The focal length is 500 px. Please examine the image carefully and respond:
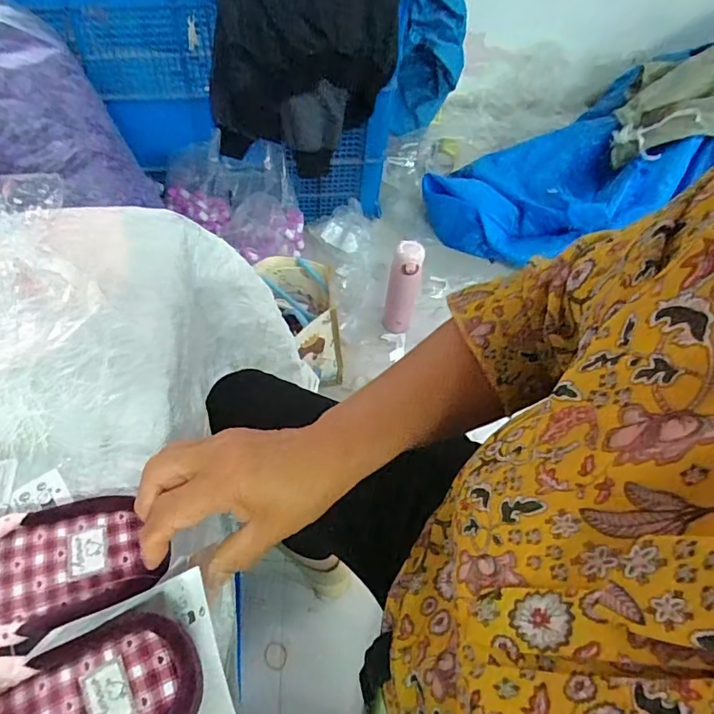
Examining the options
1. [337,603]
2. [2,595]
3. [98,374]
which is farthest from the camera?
[337,603]

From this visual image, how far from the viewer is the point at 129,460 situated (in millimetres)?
374

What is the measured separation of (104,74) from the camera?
98.4 centimetres

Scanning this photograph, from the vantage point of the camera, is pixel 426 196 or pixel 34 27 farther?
pixel 426 196

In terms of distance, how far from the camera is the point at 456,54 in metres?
1.338

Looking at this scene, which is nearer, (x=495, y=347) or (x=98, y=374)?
(x=495, y=347)

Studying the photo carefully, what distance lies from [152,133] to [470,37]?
3.312ft

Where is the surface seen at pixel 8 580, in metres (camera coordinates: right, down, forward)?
(-0.223, 0.143, 0.288)

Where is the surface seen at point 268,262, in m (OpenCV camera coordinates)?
(-0.180, -0.184, 1.003)

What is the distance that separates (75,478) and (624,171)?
4.424 feet

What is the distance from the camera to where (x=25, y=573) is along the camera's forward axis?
0.958 feet

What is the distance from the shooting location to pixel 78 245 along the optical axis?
48.3 cm

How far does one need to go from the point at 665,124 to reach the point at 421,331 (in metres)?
0.771

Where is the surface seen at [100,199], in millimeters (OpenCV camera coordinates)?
(-488, -296, 931)

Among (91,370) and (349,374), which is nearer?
(91,370)

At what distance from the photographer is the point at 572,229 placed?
1.244 metres

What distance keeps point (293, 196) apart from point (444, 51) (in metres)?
0.507

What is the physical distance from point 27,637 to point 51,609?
0.019 metres

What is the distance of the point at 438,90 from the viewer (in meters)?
1.433

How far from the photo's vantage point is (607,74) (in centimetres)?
176.1

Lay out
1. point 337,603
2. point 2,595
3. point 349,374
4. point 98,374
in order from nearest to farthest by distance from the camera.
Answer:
point 2,595 < point 98,374 < point 337,603 < point 349,374

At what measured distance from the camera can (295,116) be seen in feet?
3.526

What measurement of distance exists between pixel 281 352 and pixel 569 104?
5.067 feet
